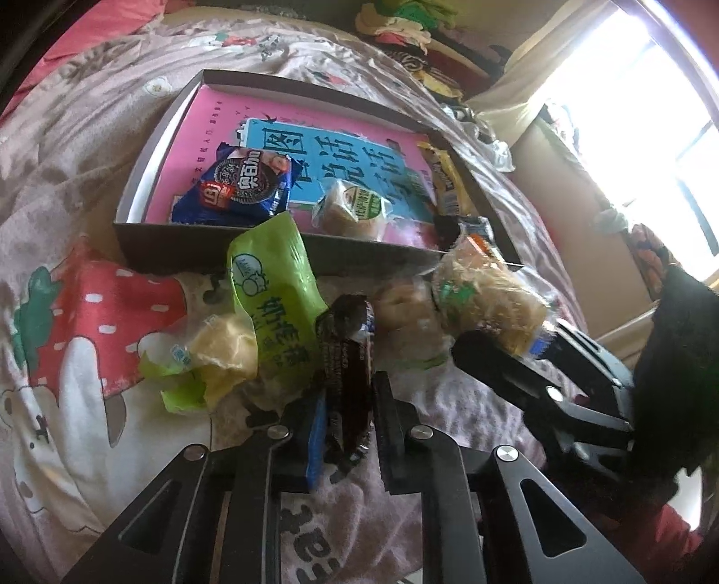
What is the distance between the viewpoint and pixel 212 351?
9.5 cm

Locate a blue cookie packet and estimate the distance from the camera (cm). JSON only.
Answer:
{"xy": [243, 189], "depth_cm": 13.0}

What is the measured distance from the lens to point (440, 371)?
0.173m

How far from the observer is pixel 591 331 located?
1.131 m

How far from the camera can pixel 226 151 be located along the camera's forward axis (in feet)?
0.462

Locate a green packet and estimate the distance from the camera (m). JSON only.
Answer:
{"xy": [274, 288], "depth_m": 0.115}

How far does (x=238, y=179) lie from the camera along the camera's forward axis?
132 mm

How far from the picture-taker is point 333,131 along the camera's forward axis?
239 millimetres

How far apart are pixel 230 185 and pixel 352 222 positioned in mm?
73

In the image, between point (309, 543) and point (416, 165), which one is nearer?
point (309, 543)

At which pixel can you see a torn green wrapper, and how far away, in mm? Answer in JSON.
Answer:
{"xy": [216, 351], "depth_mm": 96}

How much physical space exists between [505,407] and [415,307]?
12.3 centimetres

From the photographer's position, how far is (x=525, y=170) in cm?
133.8

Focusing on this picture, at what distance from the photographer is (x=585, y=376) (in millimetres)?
123

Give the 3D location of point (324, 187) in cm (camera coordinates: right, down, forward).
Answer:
(-2.2, -9.0, 19.3)

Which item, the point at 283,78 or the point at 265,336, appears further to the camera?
the point at 283,78

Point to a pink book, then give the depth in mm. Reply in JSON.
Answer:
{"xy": [216, 135], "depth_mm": 171}

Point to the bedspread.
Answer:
(68,427)

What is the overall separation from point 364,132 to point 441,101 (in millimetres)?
1492

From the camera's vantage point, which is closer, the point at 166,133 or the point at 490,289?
the point at 490,289

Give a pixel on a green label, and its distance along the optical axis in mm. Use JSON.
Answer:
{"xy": [359, 210], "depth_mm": 159}

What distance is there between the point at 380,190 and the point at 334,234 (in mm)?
93

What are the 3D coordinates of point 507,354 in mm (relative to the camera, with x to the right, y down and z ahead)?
(63, 19, 100)
